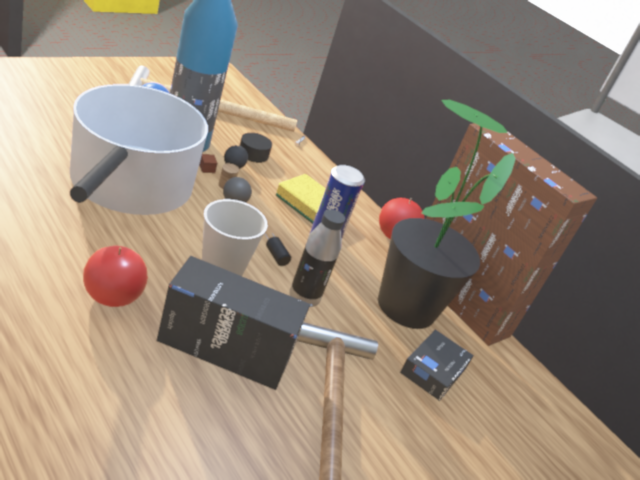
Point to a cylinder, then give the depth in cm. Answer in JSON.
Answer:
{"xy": [227, 174], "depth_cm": 118.5}

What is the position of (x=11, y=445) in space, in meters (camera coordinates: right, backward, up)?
(-0.314, -0.723, -0.209)

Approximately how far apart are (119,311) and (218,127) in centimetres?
55.1

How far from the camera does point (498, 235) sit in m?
1.023

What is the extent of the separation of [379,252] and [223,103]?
1.508 ft

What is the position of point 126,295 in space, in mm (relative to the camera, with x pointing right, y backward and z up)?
(-240, -882, -69)

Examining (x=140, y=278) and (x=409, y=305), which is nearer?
(x=140, y=278)

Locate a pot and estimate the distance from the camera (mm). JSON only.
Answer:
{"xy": [137, 169], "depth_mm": 1028}

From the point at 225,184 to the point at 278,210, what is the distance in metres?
0.103

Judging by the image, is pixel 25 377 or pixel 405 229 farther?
pixel 405 229

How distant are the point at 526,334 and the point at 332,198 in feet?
2.052

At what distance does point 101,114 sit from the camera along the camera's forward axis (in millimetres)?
1152

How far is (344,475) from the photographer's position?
812 millimetres

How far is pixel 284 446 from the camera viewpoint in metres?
0.820

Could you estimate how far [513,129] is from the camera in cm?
142.8

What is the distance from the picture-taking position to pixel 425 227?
1056 mm

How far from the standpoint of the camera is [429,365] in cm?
95.7

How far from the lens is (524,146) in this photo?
40.18 inches

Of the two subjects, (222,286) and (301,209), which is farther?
(301,209)
